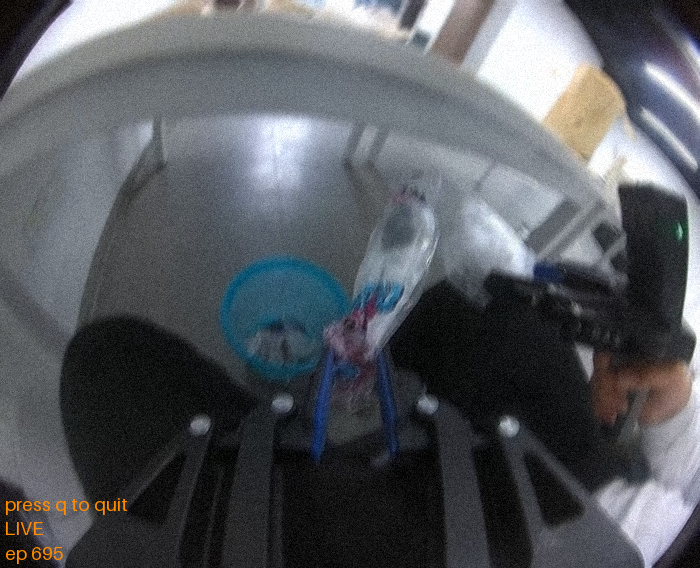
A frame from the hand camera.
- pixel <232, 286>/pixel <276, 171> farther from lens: pixel <276, 171>
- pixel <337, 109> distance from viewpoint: 141 mm
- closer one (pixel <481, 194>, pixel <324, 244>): pixel <324, 244>
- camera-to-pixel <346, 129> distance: 1705 mm
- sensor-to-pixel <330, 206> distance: 1148 mm
